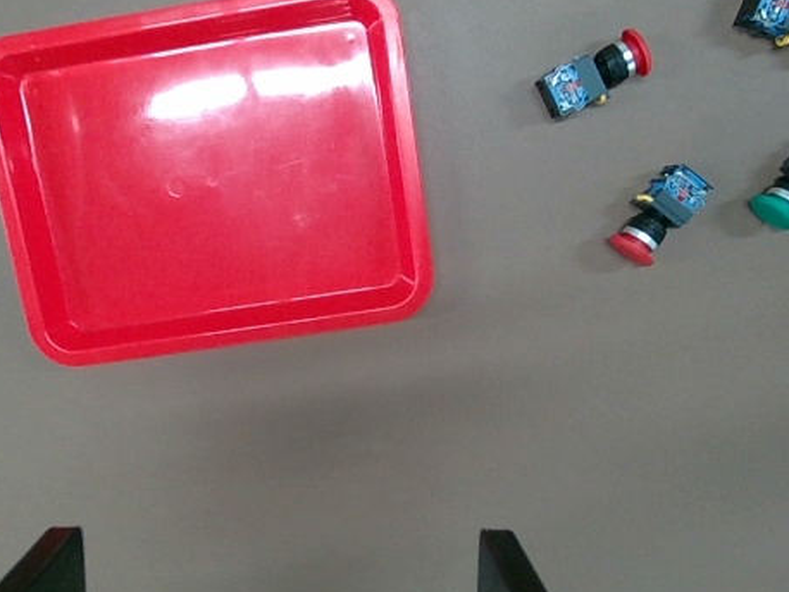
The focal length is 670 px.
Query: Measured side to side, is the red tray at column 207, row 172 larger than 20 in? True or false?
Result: false
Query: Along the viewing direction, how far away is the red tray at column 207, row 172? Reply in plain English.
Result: The depth of the red tray at column 207, row 172 is 54.3 cm.
